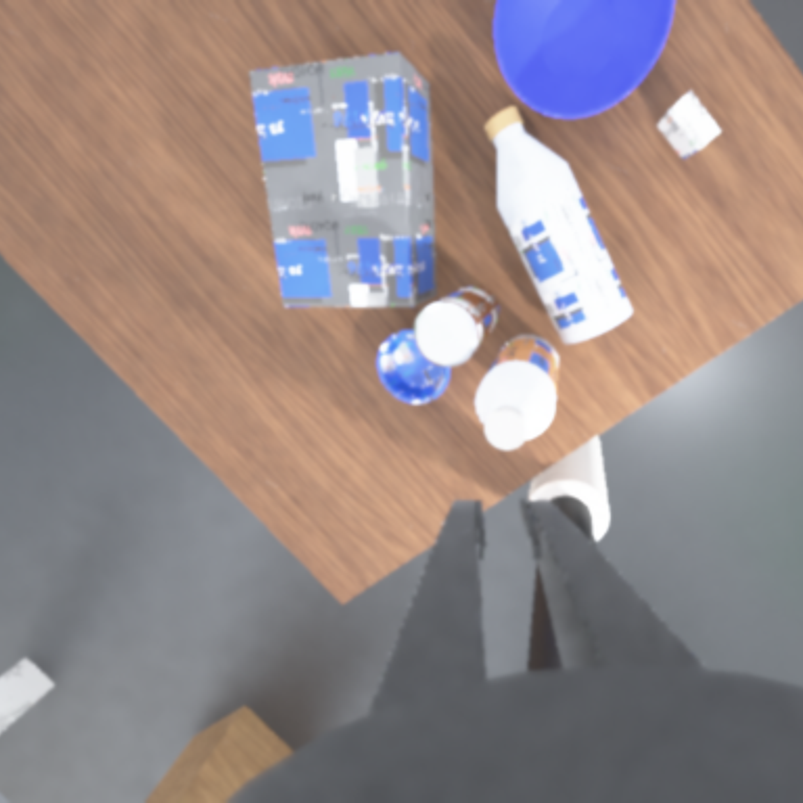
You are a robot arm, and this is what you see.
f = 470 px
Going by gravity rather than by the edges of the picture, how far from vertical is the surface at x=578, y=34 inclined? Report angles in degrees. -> 90 deg.
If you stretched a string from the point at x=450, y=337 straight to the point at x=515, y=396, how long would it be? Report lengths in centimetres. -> 7 centimeters.
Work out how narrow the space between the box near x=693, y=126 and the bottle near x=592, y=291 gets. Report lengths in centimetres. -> 8 centimeters.
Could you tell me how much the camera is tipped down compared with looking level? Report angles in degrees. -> 62 deg.
